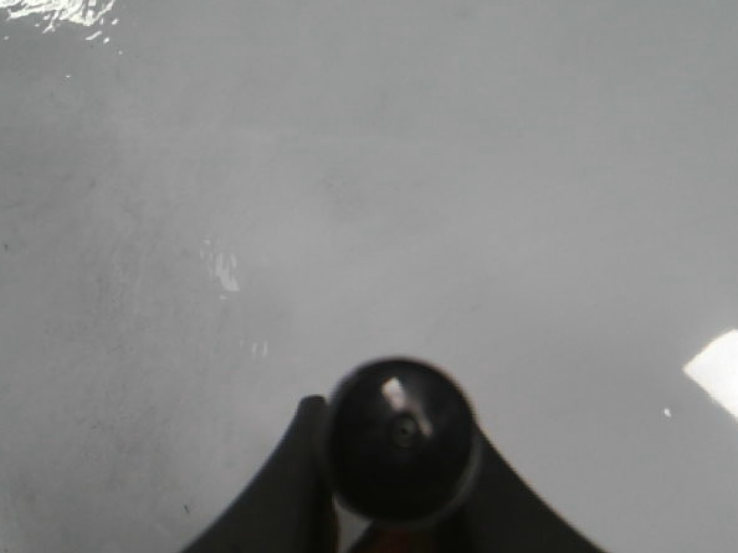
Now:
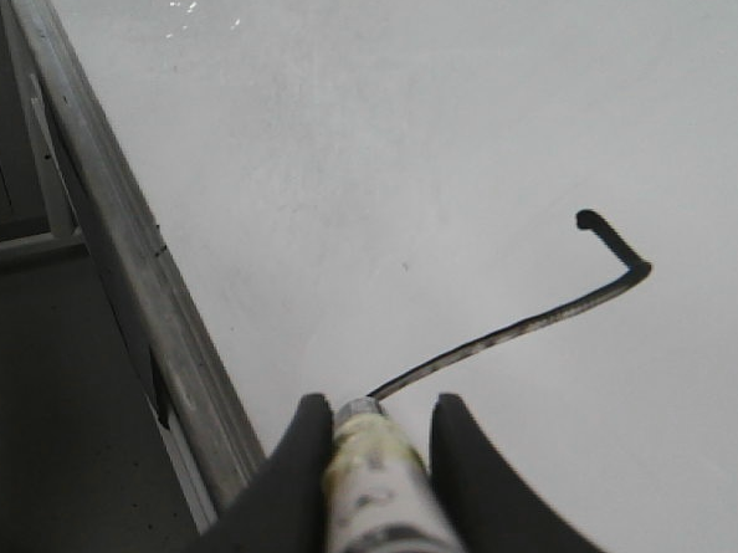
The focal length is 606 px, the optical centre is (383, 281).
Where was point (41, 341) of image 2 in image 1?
out of view
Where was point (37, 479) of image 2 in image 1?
out of view
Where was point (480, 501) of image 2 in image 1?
on the gripper
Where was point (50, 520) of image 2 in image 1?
out of view
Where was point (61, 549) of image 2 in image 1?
out of view
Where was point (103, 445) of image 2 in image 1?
out of view
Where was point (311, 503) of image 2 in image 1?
on the gripper
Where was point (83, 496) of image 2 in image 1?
out of view
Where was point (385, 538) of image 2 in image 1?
on the gripper
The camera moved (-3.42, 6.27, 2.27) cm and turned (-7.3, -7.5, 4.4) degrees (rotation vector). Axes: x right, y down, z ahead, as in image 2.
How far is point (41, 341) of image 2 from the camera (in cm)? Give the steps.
Match in image 1: out of view, so can't triangulate
Depth ≈ 101.9 cm
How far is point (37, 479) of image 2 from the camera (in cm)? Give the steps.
Match in image 1: out of view, so can't triangulate
Depth ≈ 90.1 cm
